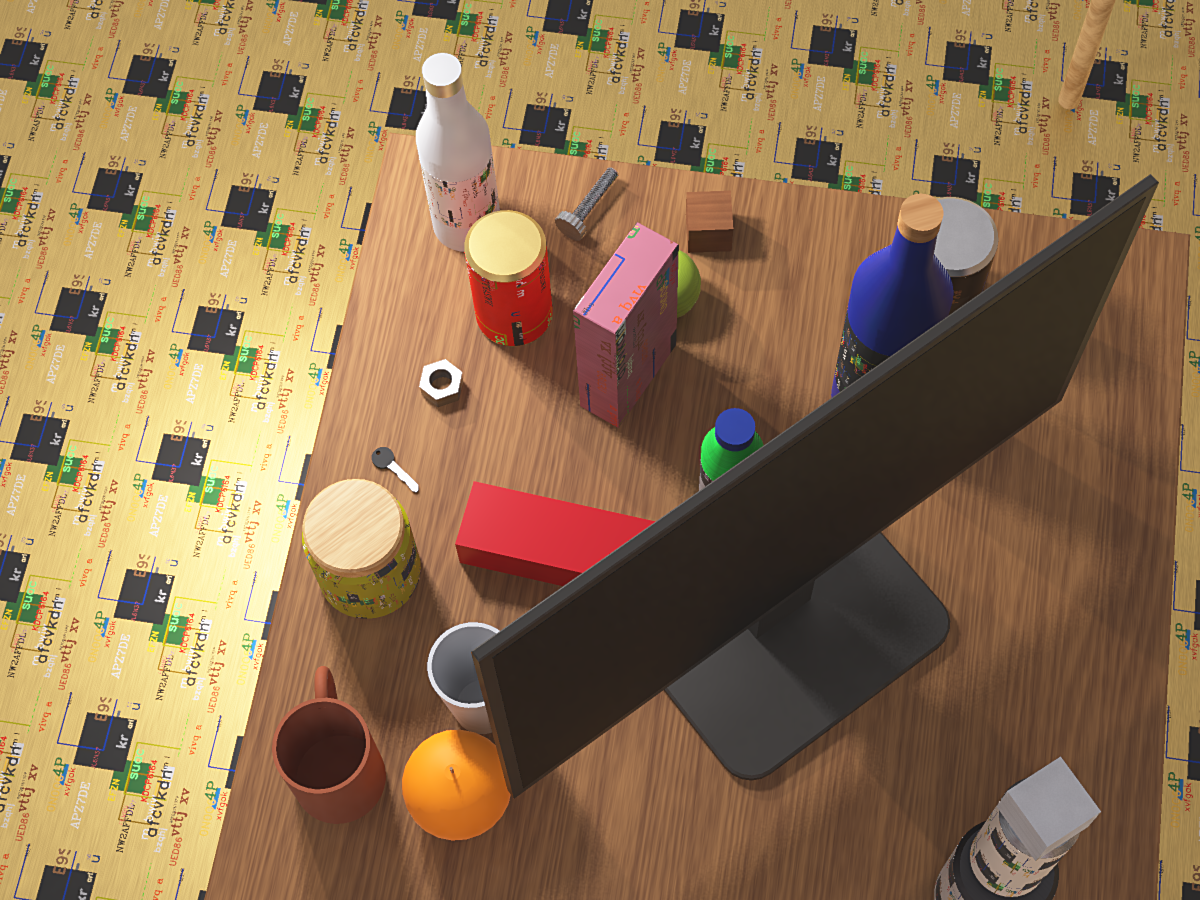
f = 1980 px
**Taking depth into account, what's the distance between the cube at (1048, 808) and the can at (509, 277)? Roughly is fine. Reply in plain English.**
The cube at (1048, 808) and the can at (509, 277) sit about 2 ft from each other.

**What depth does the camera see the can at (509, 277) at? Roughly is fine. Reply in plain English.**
The can at (509, 277) appears at a camera distance of 5 ft.

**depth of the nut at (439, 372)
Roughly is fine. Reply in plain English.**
In camera coordinates, the nut at (439, 372) has a depth of 5 ft.

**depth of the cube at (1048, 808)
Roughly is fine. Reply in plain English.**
The cube at (1048, 808) is at a depth of 4 ft.

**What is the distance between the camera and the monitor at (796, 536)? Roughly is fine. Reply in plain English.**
The monitor at (796, 536) sits 4 ft from the camera.

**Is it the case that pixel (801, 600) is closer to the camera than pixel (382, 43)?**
Yes.

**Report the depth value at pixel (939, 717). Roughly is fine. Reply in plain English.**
From where the picture was taken, pixel (939, 717) is about 5 ft away.

